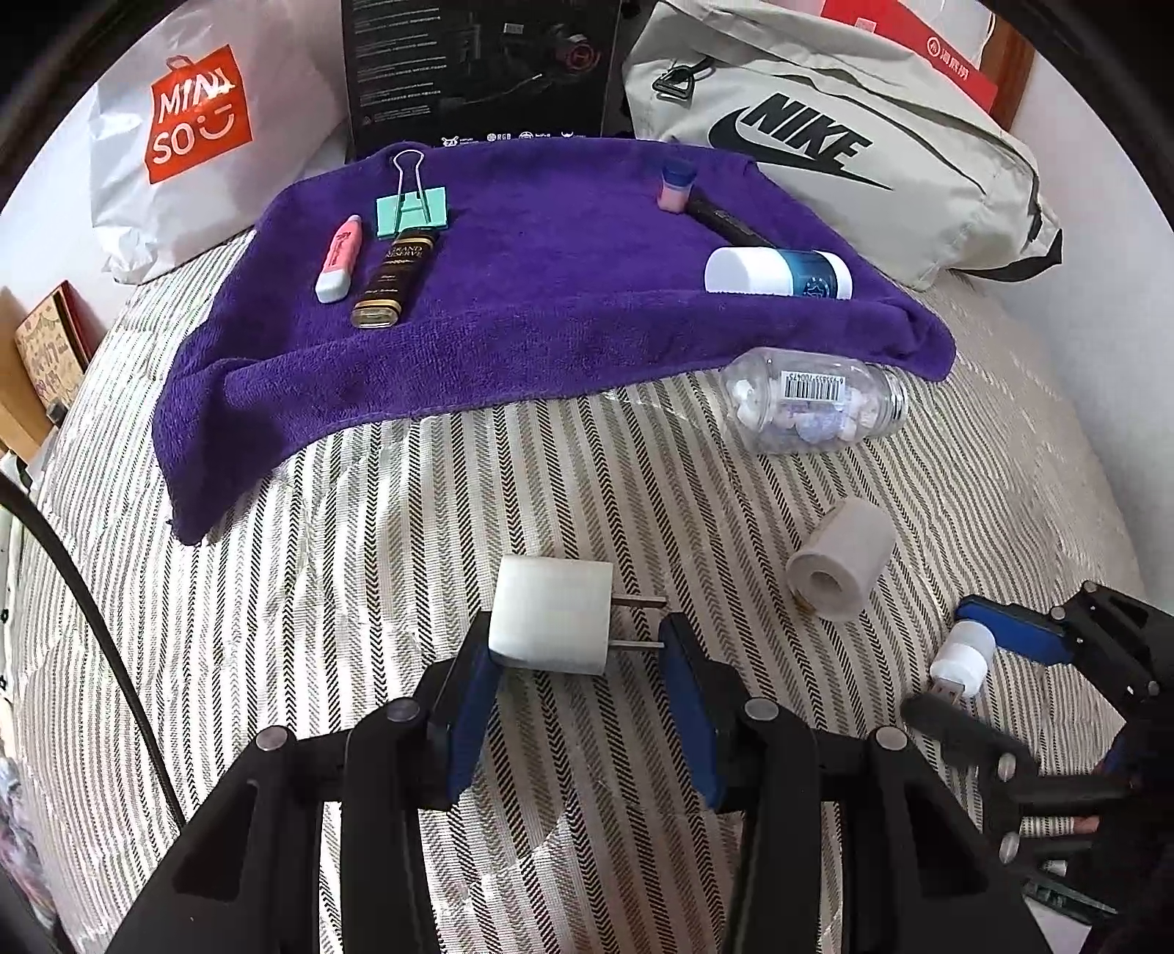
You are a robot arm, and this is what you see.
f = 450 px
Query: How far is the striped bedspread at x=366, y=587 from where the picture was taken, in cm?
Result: 12.8
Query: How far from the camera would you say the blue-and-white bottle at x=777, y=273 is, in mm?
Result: 167
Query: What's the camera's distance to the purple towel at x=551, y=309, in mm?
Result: 137
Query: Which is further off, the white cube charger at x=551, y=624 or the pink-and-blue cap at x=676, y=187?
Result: pink-and-blue cap
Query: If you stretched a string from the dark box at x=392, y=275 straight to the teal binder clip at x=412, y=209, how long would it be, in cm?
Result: 6.8
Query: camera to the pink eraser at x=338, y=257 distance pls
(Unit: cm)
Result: 18.2
